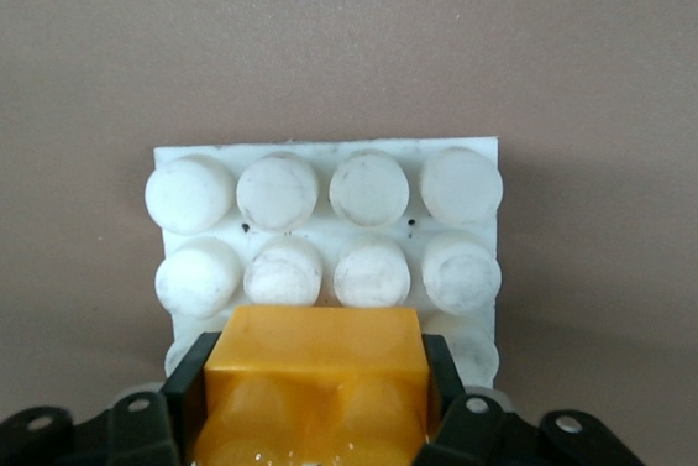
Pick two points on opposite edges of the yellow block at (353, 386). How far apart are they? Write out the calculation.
Physical size ~ 6.3 cm
Edge pixels: (204, 386), (436, 386)
Size in pixels = 436 - 204 = 232 px
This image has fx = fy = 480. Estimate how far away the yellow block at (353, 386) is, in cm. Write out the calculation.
Distance = focal length * physical size / size in pixels = 480 * 6.3 / 232 = 13.0 cm
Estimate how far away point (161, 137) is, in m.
0.183
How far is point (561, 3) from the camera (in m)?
0.172
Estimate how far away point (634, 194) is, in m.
0.184
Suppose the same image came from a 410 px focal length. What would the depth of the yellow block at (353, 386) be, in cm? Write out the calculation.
Distance = focal length * physical size / size in pixels = 410 * 6.3 / 232 = 11.1 cm
